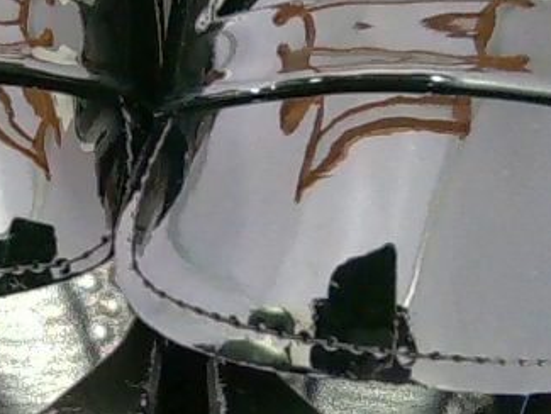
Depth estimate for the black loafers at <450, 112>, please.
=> The range from the camera to the black loafers at <450, 112> is 7cm.
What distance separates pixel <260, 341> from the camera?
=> From the lens, pixel <260, 341> is about 7cm away.
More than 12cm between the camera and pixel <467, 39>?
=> no
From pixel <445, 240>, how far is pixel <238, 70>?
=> Straight-line distance, pixel <445, 240> to pixel <238, 70>: 3cm.
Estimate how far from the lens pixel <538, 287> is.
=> Pixel <538, 287> sits 8cm from the camera.
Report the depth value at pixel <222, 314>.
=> Looking through the camera, pixel <222, 314> is about 8cm away.
